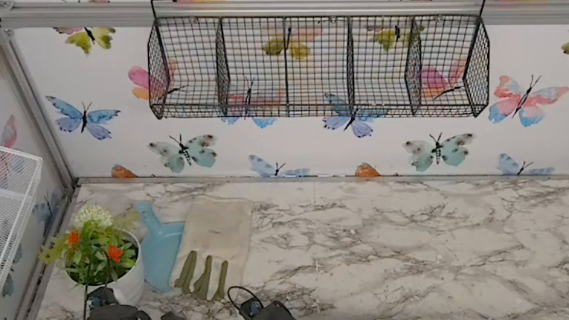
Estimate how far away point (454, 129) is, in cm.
117.8
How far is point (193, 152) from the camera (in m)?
1.221
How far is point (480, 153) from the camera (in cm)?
122.8
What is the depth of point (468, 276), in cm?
107.6
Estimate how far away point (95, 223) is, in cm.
94.6
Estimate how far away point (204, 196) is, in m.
1.199
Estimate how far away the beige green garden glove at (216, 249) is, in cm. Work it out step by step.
True size ≈ 11.9 cm
Opposite edges: (185, 245), (246, 253)
Apparent size = √((246 - 185)² + (253 - 245)²) = 62 px
Focal length ≈ 560 px
Distance = focal length × true size / apparent size = 560 × 11.9 / 62 = 107.5 cm
